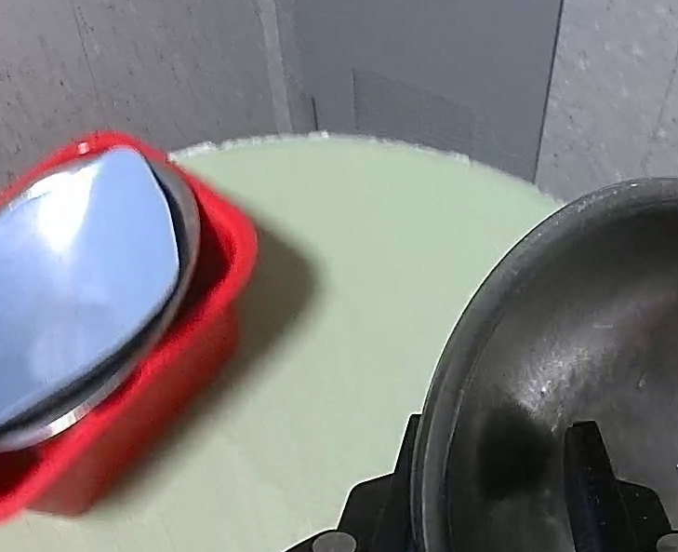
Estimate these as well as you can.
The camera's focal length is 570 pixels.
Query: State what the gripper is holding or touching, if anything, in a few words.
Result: the rim of a dark metal pan or bowl
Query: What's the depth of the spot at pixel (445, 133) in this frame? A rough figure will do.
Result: 5 feet
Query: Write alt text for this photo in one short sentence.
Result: A black gripper at the rim of a dark metal pan or bowl, beside a red container of dishes on a pale green surface.
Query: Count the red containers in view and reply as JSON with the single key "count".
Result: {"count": 1}
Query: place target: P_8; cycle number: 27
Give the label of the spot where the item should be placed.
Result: P_8
